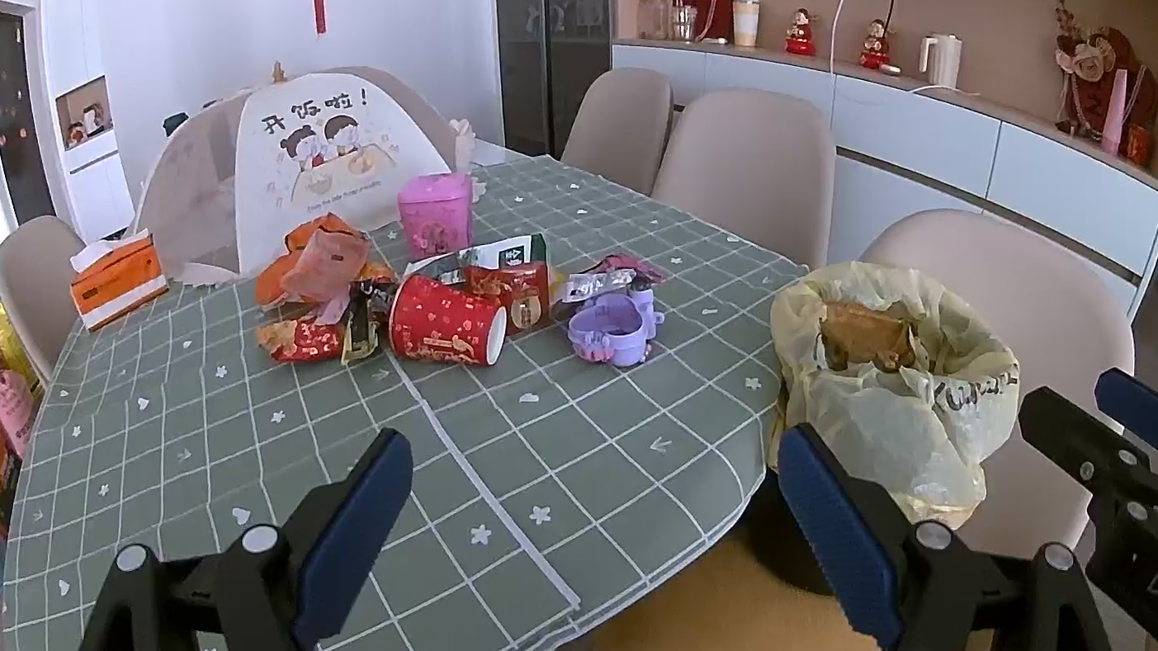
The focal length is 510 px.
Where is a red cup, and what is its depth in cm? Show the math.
Pixel: (443, 324)
Edge pixels: (438, 361), (456, 289)
Apparent size = √((456 − 438)² + (361 − 289)²) = 74 px
Real size ≈ 6.1 cm
Distance = focal length × real size / apparent size = 510 × 6.1 / 74 = 42.0 cm
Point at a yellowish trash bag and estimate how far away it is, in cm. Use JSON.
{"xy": [916, 429], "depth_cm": 28.0}
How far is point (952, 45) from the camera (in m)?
0.885
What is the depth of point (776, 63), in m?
1.140
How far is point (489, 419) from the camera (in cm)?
36.8
